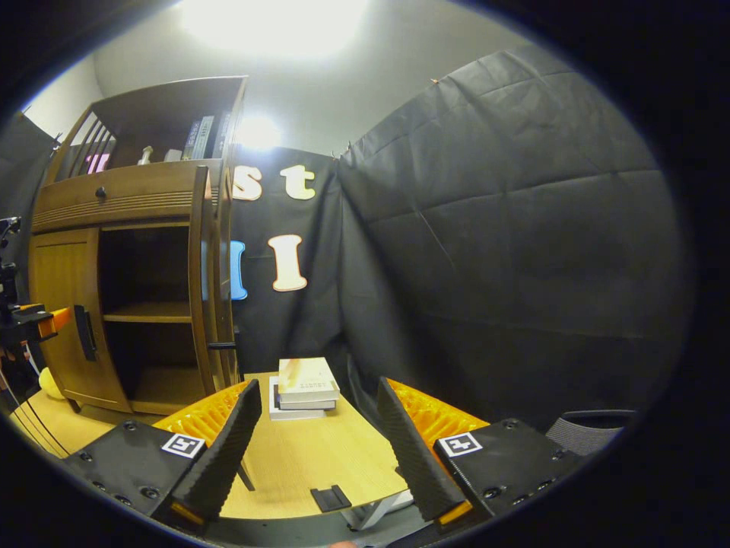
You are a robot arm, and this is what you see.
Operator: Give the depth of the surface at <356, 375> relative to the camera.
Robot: By my estimate, the surface at <356, 375> is 1.110 m from the camera.
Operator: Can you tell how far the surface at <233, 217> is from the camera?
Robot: Seen from the camera, the surface at <233, 217> lies at a depth of 1.093 m.
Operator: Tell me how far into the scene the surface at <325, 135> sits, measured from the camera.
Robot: The surface at <325, 135> sits 1.474 m from the camera.
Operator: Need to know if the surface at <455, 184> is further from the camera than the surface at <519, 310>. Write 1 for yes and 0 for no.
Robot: 1
